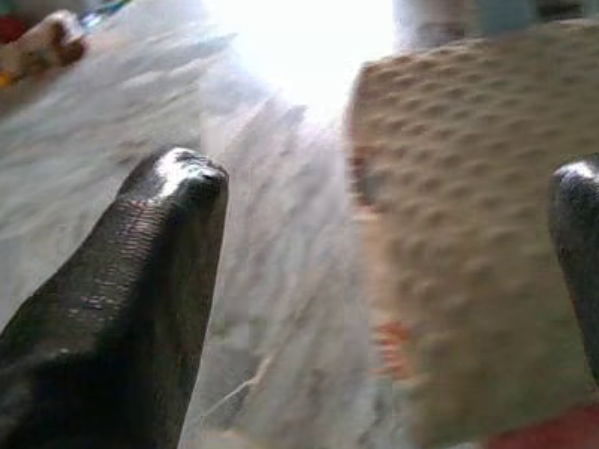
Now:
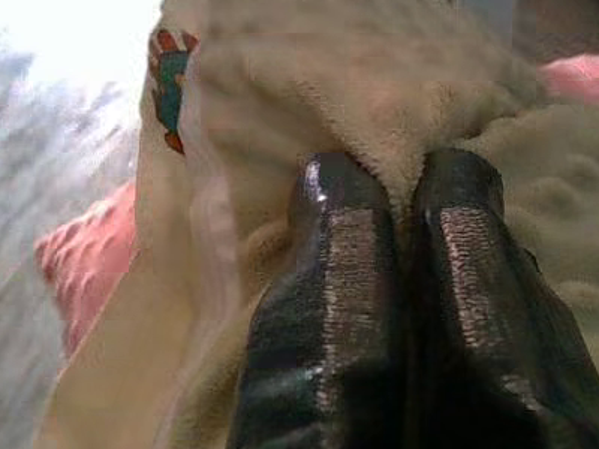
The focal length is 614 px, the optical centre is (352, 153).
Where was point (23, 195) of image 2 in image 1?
[318, 216]
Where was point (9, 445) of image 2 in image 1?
[340, 409]
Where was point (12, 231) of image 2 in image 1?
[315, 245]
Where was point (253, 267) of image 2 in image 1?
hidden
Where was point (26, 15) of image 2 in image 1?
[297, 73]
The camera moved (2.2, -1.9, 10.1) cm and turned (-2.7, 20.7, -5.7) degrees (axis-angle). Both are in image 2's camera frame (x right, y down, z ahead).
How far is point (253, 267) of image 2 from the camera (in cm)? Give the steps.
Same point in image 1: hidden, so can't triangulate
Depth ≈ 11.0 cm
